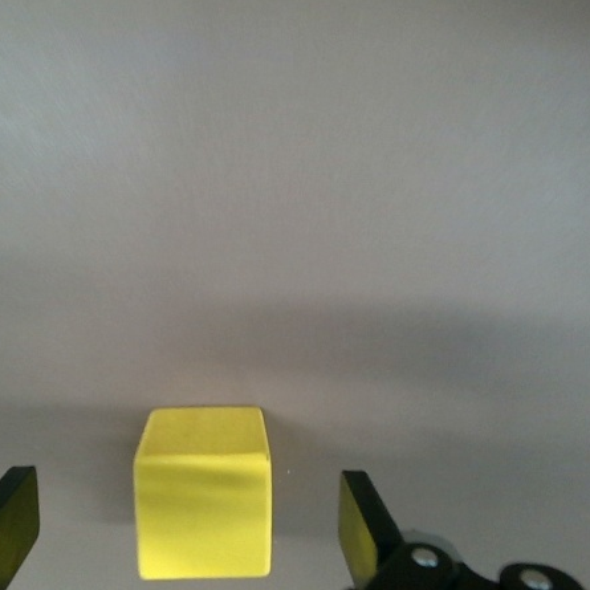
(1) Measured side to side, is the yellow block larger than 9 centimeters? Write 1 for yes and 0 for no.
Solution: 0
